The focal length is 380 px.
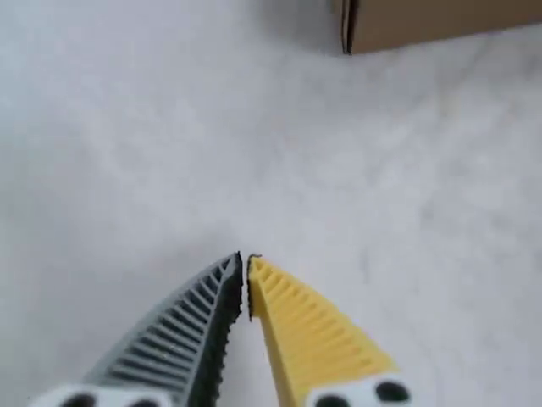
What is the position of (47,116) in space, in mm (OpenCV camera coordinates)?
(-101, -40, 173)

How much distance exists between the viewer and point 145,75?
6.83 inches

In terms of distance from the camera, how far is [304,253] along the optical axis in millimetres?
146

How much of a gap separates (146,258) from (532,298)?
0.143 metres

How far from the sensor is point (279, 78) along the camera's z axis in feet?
0.544

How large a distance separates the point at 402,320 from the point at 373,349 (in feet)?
0.181

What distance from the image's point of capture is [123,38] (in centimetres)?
18.0

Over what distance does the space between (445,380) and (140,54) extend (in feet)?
0.597

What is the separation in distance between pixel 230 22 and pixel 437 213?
0.123 metres

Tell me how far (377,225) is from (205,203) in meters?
0.068

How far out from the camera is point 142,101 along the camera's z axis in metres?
0.170

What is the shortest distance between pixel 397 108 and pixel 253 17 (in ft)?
0.254

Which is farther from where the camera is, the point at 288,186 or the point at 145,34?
the point at 145,34

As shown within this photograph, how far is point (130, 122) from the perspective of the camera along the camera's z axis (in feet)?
0.551

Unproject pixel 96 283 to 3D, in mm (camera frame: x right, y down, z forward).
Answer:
(-70, 31, 152)

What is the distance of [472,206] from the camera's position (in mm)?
144

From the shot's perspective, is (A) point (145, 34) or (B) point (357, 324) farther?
(A) point (145, 34)

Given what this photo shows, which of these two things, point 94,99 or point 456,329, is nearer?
point 456,329

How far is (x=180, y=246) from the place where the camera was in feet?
0.499

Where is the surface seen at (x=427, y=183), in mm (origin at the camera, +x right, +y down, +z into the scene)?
(60, -8, 148)

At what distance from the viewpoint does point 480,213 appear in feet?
0.469
